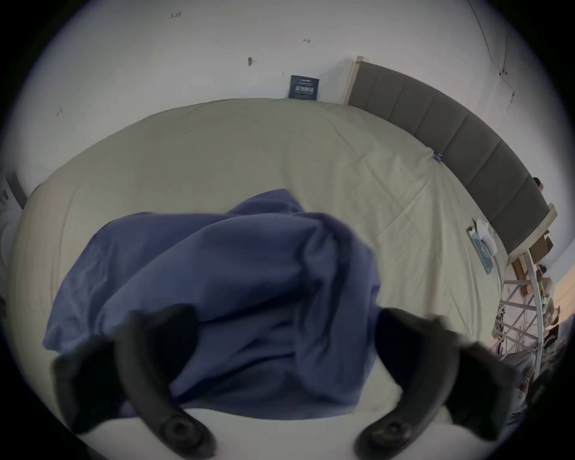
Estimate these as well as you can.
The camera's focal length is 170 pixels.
- Quick one: depth of the spot at pixel (346, 105)?
- Approximately 28.2 in
- How far are the spot at pixel (278, 331) and the spot at pixel (346, 105) from each other?
- Approximately 39.8 in
- What's the distance to the spot at pixel (304, 166) from the camera position?
- Approximately 10.9 in
- So how far is the spot at pixel (257, 227) from the spot at pixel (184, 114)?
- Approximately 23.3 in
- dist the spot at pixel (343, 92) to the spot at pixel (304, 166)?
- Approximately 37.6 in
- Give me the range from the camera to the spot at pixel (257, 227).
- Approximately 4.2 in
- Compare the depth of the spot at pixel (278, 331) and the spot at pixel (184, 114); which is closer to the camera?
- The spot at pixel (278, 331)
